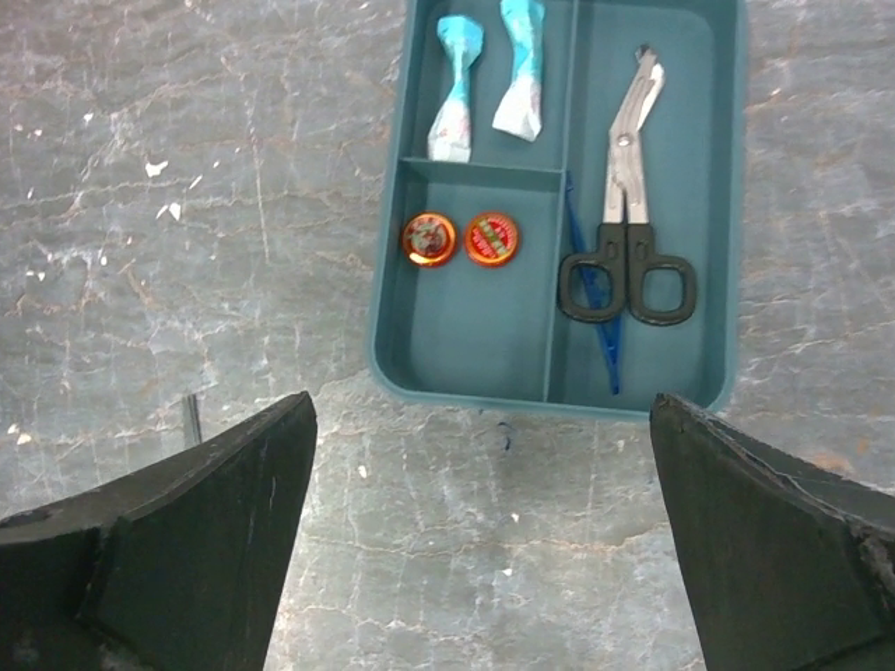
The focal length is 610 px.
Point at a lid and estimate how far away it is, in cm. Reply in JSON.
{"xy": [492, 231], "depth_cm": 28.3}
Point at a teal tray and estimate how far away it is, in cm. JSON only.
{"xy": [476, 345], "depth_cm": 28.3}
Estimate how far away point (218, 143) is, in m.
0.301
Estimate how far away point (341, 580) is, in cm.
27.1
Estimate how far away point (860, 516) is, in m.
0.073
